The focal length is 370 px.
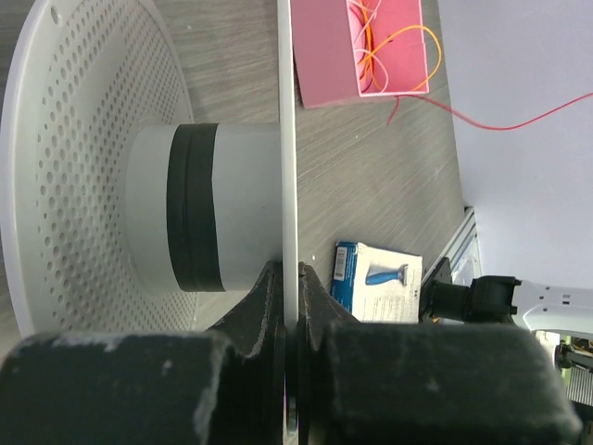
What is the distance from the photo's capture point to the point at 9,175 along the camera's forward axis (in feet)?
0.281

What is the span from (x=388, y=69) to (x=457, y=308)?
39.3 centimetres

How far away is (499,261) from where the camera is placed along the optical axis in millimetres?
878

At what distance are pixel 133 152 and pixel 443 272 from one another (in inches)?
26.17

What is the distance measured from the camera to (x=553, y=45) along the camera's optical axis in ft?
2.095

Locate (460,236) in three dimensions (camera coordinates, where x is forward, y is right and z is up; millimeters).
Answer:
(793, 356, -27)

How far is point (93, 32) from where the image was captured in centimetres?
12.1

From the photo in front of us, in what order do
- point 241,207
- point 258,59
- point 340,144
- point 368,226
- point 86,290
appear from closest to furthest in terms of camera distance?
1. point 86,290
2. point 241,207
3. point 258,59
4. point 340,144
5. point 368,226

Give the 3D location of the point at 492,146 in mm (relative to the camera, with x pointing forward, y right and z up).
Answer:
(765, 414, 164)

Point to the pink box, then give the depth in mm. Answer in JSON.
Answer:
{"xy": [324, 65], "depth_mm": 354}

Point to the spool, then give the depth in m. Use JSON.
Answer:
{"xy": [83, 167], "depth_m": 0.116}

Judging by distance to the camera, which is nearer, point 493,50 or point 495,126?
point 493,50

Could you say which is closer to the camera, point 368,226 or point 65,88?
point 65,88

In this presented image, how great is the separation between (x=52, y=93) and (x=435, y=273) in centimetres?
67.4

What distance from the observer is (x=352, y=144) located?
0.467 meters

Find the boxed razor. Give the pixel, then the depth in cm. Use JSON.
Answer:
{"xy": [375, 278], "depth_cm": 45.1}

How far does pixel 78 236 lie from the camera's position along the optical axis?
0.372ft

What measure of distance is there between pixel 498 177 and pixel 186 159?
0.807m

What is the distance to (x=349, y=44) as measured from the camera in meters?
0.331

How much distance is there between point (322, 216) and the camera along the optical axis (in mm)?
423
